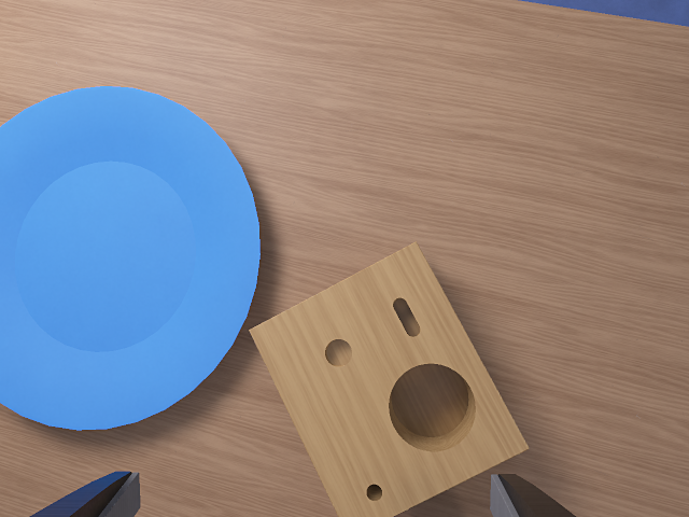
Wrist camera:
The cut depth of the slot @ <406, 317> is 1.6 centimetres.
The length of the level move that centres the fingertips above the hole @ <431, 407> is 3.9 centimetres.
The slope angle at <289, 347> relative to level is 0°.
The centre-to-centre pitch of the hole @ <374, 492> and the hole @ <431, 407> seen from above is 6.3 centimetres.
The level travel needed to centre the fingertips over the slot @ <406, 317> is 5.4 centimetres.
